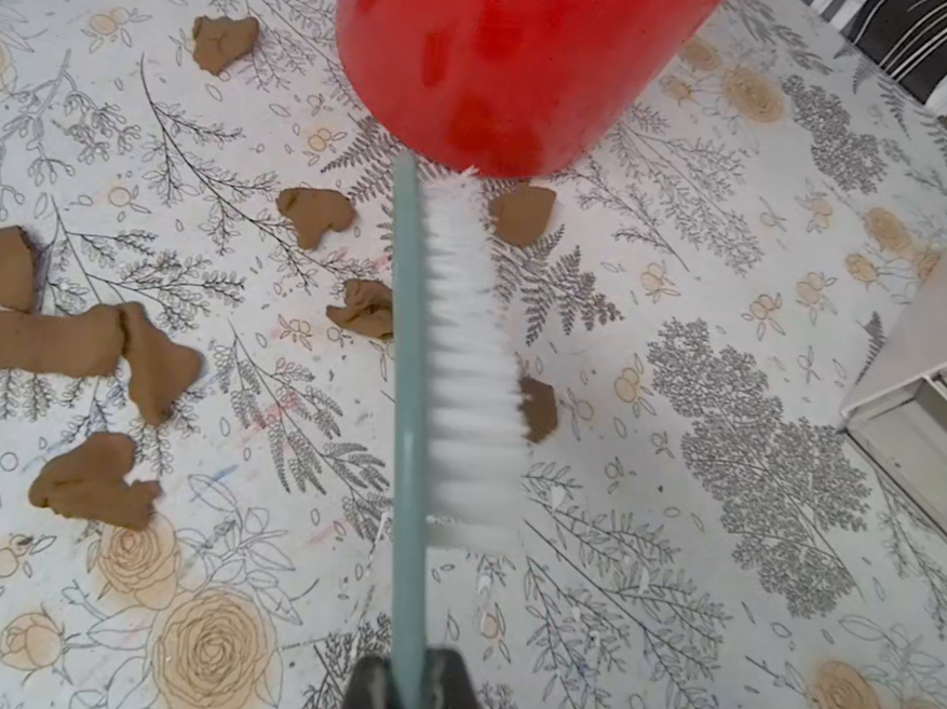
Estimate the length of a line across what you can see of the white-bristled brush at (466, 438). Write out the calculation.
True size ~ 2.0 cm
Opposite edges: (396, 438), (526, 439)
Apparent size = sqrt((526 - 396)**2 + (439 - 438)**2) = 130 px
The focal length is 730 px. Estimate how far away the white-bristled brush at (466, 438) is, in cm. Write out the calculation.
Distance from the camera = focal length * true size / apparent size = 730 * 2.0 / 130 = 11.2 cm
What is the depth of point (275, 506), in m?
0.276
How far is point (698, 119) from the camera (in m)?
0.431
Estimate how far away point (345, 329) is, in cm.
31.4
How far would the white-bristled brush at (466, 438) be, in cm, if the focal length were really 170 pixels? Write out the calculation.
Distance from the camera = focal length * true size / apparent size = 170 * 2.0 / 130 = 2.6 cm
